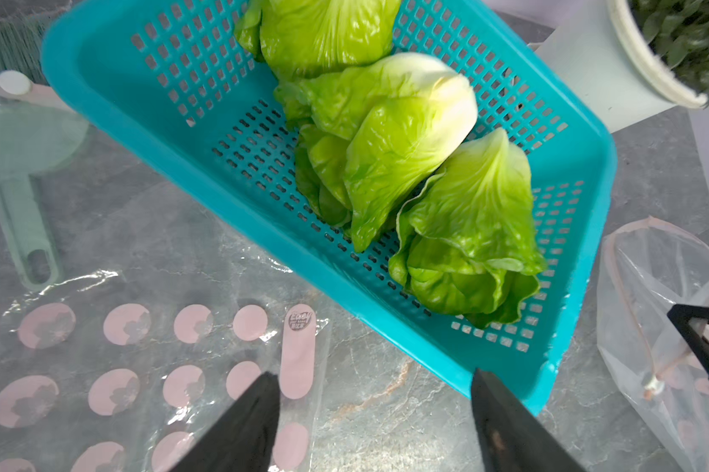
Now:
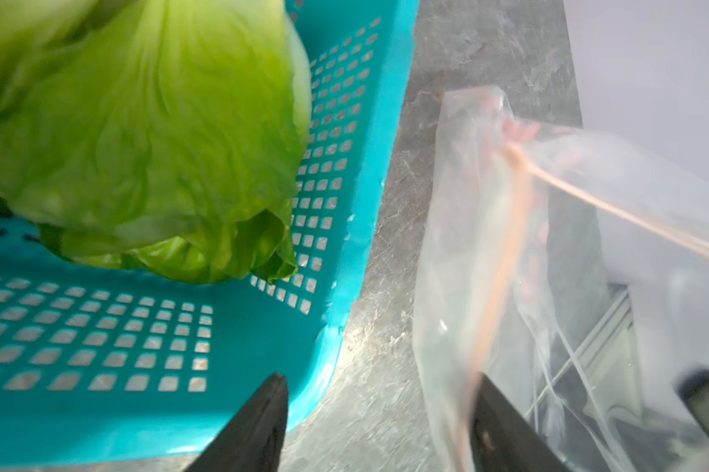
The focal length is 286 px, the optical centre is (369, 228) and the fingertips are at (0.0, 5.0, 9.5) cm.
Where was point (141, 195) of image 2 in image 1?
[500, 248]
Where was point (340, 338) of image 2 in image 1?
[554, 374]
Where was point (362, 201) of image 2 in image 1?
[576, 287]
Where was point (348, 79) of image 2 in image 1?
[554, 211]
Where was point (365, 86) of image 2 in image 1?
[572, 218]
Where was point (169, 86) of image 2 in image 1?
[500, 201]
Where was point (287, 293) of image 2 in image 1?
[499, 337]
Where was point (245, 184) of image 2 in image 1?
[531, 257]
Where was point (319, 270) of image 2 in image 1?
[536, 324]
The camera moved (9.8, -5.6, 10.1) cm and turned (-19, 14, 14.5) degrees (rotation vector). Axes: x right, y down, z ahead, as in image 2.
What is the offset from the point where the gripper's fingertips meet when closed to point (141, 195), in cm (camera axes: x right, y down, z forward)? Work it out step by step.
Match in image 1: (500, 248)
Lens distortion: small
With the camera's turn undone = (500, 248) rotated by (19, -14, -14.5) degrees = (416, 130)
Disparity in x = 416 - 141 = 275 px
Pixels from centre = 416 - 369 = 47 px
Depth = (focal length * move right - pixels from centre * move ahead) / disparity = (286 * 9.8 - 47 * 10.1) / 275 = (2802.8 - 474.7) / 275 = 2328.1 / 275 = 8.5 cm
Right of the camera = (x - centre x) * depth / focal length = (141 - 369) * 8.5 / 286 = -6.8 cm
Down from the camera = (y - centre y) * depth / focal length = (195 - 228) * 8.5 / 286 = -1.0 cm
From the fingertips = (right, down, depth) - fingertips = (-6.8, -1.0, 8.5) - (0.0, 5.0, 9.5) = (-6.8, -6.0, -1.0) cm
Between the fingers? no
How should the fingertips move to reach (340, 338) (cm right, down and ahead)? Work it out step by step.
Match in image 1: (554, 374)
Lens distortion: small
With the camera's turn undone = (554, 374) rotated by (19, -14, -14.5) degrees = (471, 227)
Disparity in x = 471 - 340 = 131 px
Pixels from centre = 471 - 369 = 102 px
Depth = (focal length * move right - pixels from centre * move ahead) / disparity = (286 * 9.8 - 102 * 10.1) / 131 = (2802.8 - 1030.2) / 131 = 1772.6 / 131 = 13.5 cm
Right of the camera: about -1.4 cm
Down from the camera: about 4.9 cm
From the fingertips = (right, down, depth) - fingertips = (-1.4, 4.9, 13.5) - (0.0, 5.0, 9.5) = (-1.4, -0.1, 4.0) cm
Between the fingers? no
